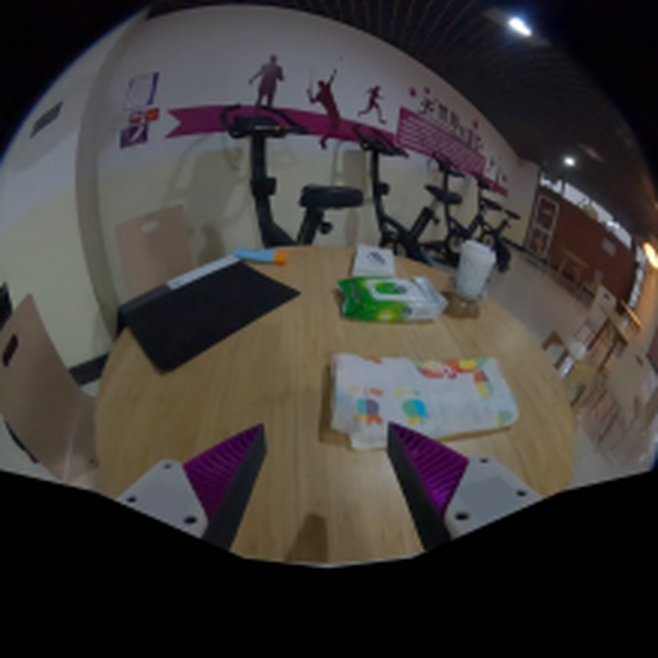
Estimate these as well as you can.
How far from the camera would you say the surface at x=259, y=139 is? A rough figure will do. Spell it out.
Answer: One hundred twenty-three centimetres
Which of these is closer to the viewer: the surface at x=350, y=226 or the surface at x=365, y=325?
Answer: The surface at x=365, y=325
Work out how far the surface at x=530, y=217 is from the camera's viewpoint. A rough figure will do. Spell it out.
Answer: Four hundred ninety-one centimetres
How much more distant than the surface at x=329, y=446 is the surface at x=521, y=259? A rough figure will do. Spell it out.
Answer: Four hundred thirty-nine centimetres
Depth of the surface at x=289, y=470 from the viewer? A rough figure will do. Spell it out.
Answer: Twenty-five centimetres
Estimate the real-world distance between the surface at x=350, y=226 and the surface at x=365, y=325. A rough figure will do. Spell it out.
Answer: Two hundred thirty-four centimetres
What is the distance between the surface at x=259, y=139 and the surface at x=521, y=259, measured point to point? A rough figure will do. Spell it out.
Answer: Five hundred ninety-four centimetres
